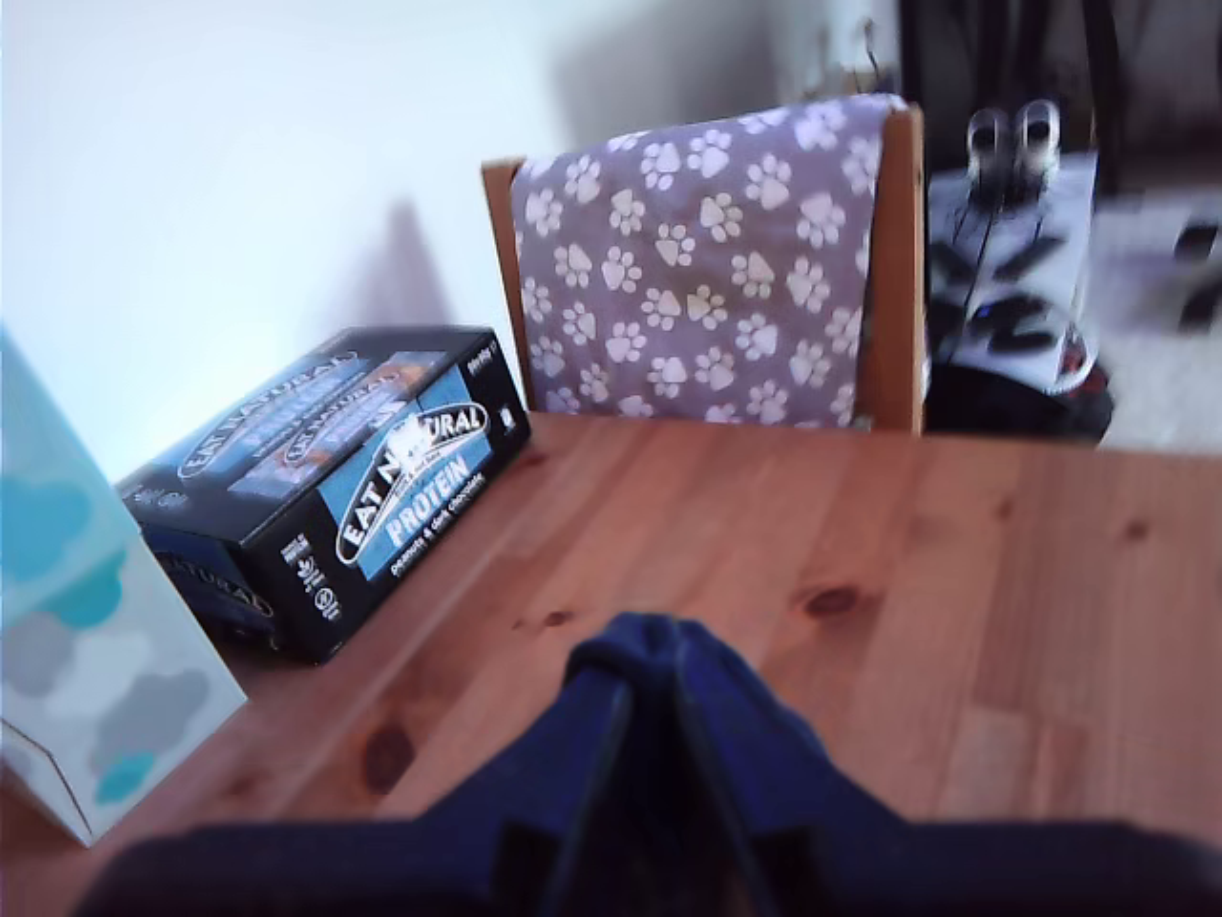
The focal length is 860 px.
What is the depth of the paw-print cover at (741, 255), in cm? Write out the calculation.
True size: about 27.1 cm
Endpoints: (514, 244), (869, 262)
Size in pixels = sqrt((869 - 514)^2 + (262 - 244)^2) = 355 px
Distance = focal length * true size / size in pixels = 860 * 27.1 / 355 = 65.7 cm
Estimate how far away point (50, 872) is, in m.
0.402
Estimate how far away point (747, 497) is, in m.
0.527
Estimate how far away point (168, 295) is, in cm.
54.2
